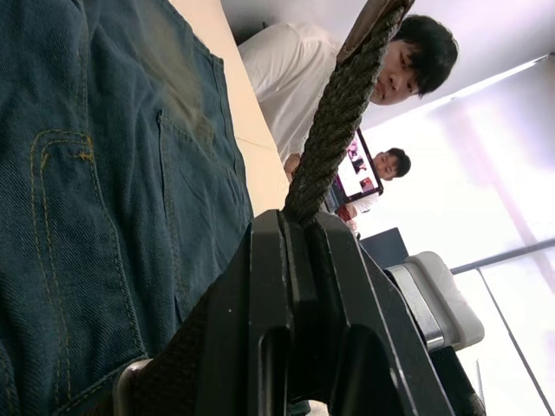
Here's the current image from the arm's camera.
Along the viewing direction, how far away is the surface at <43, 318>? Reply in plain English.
143 mm from the camera.
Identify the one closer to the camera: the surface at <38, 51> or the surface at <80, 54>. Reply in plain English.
The surface at <38, 51>.
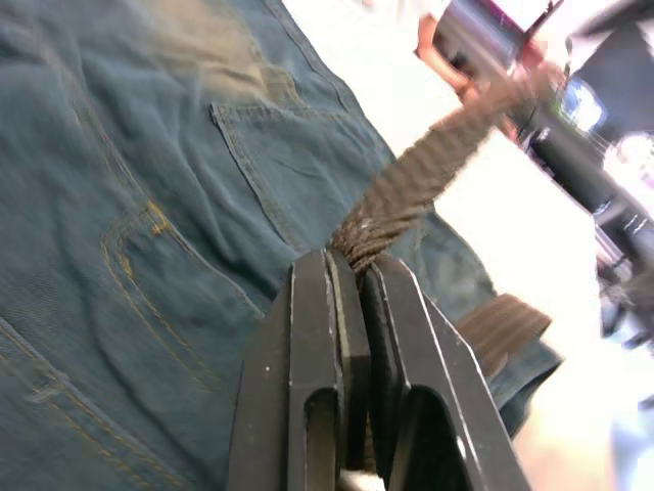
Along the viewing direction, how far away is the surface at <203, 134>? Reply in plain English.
253 mm from the camera.
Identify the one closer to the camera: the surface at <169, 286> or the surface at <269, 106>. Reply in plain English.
The surface at <169, 286>.
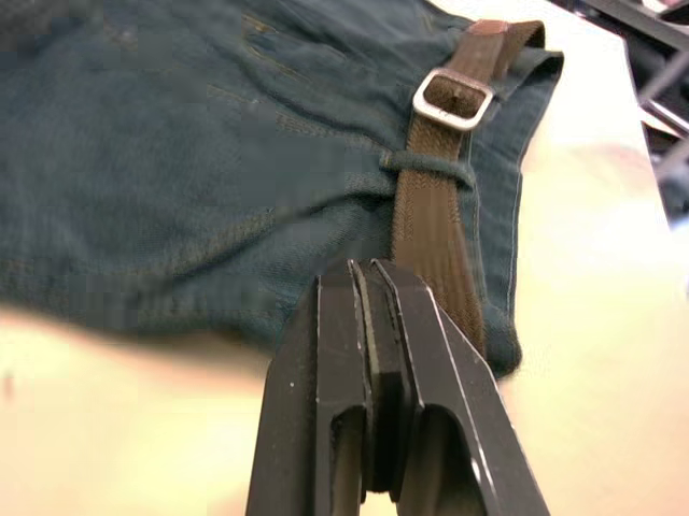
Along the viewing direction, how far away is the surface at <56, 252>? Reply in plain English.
154 mm from the camera.
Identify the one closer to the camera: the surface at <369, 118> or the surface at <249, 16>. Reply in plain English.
The surface at <369, 118>.
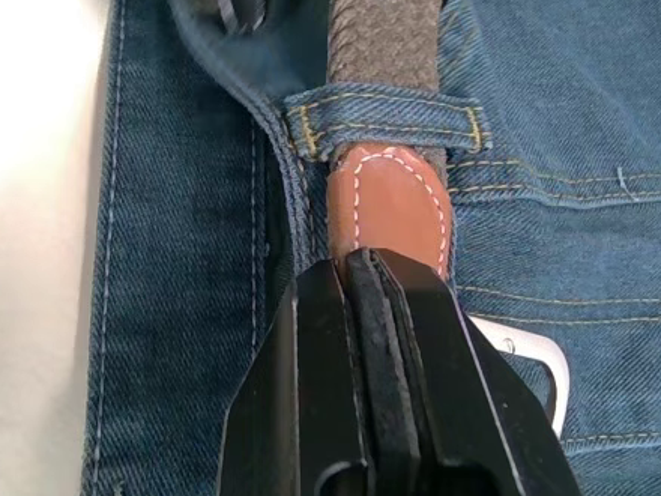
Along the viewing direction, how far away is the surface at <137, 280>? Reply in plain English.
131 mm from the camera.
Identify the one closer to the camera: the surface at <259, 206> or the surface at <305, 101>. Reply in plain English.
The surface at <305, 101>.
